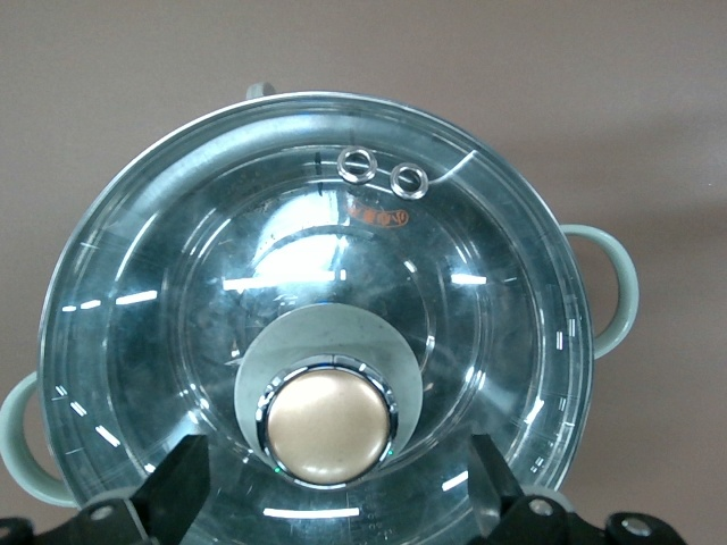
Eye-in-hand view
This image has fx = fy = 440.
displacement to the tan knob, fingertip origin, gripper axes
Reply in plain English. Estimate: 0.1 cm to the left, 2.0 cm up and 2.7 cm back.
